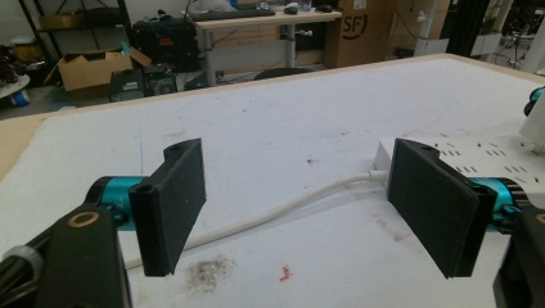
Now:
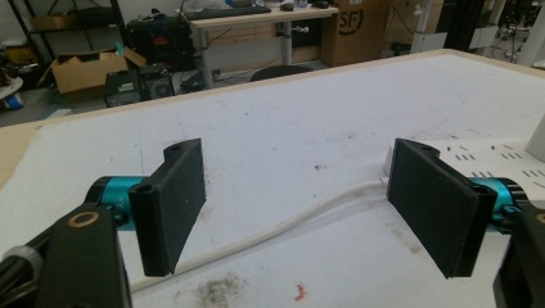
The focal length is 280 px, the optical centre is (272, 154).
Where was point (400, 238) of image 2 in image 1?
[384, 227]
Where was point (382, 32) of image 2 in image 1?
[386, 37]
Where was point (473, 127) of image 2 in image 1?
[464, 127]
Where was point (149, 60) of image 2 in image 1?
[154, 61]
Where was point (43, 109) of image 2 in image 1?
[48, 106]
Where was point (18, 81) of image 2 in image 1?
[25, 78]
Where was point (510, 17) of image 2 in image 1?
[513, 24]
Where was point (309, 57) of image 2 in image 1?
[312, 60]
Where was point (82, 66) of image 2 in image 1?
[88, 64]
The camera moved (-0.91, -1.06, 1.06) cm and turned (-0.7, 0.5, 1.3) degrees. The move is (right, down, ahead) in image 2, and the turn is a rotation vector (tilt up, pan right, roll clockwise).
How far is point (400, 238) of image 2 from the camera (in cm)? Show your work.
Same point in image 1: (384, 227)
Lens distortion: small
Corrected for the turn = (384, 227) rotated by (0.7, -0.5, -1.3) degrees = (382, 221)
Disparity in x = 382 - 400 = -18 px
Pixels from centre = 382 - 272 = 110 px
Depth = (focal length × move right - pixels from centre × move ahead) / disparity = (280 × (-0.91) - 110 × 1.06) / (-18) = (-254.8 - 116.6) / (-18) = -371.4 / (-18) = 20.6 cm
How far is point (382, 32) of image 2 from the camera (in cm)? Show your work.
Same point in image 1: (386, 37)
Lens distortion: small
Corrected for the turn = (386, 37) rotated by (0.7, -0.5, -1.3) degrees = (381, 31)
Disparity in x = 381 - 382 = -1 px, too small to triangulate
Depth ≈ 262.0 cm
